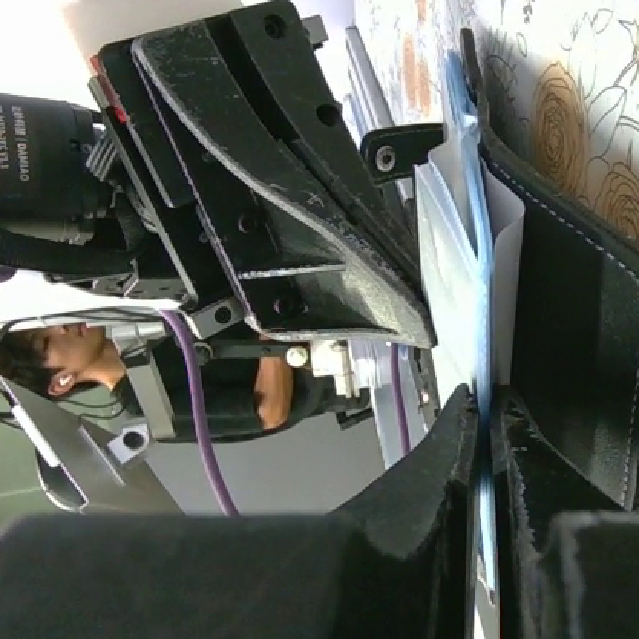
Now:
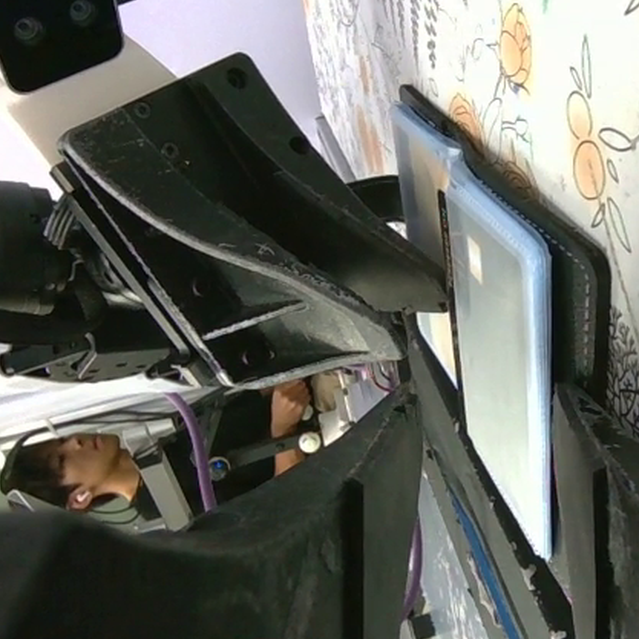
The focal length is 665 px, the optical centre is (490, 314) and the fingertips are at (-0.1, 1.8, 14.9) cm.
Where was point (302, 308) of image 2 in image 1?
[341, 270]
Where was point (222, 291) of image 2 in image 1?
[267, 232]
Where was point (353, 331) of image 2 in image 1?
[387, 307]
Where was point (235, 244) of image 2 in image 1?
[286, 188]
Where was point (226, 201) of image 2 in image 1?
[284, 141]
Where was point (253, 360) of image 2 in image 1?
[285, 311]
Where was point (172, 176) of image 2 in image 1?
[239, 103]
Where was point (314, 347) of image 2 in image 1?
[346, 312]
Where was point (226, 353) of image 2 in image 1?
[259, 297]
